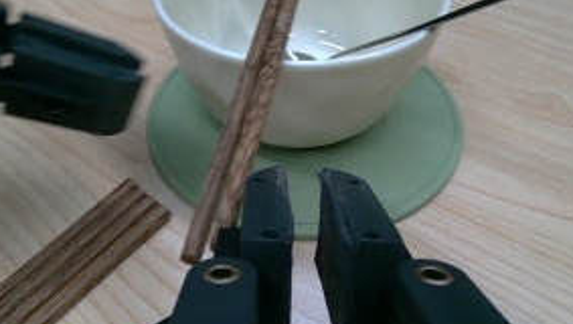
Q1. What is the depth value of the spot at pixel x=43, y=296?
A1. 15.6 cm

Q2. What is the depth value of the spot at pixel x=31, y=207?
A2. 19.1 cm

Q3. What is the depth value of the spot at pixel x=67, y=169?
A3. 20.7 cm

Q4. What is the depth value of the spot at pixel x=397, y=189?
A4. 19.7 cm

